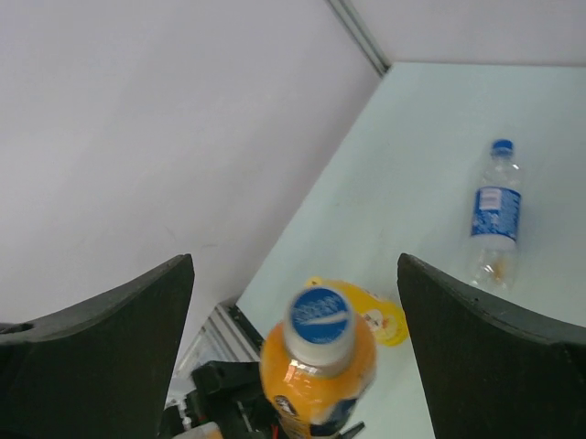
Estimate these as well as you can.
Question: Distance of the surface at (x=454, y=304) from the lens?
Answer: 94mm.

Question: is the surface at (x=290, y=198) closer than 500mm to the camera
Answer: No.

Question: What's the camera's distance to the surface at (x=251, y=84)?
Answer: 744mm.

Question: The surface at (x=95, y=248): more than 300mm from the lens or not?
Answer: Yes.

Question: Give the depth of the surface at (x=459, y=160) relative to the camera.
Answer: 636mm.

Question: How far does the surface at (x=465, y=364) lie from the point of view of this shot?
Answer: 88mm.

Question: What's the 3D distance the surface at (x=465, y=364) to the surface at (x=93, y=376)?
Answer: 87mm.

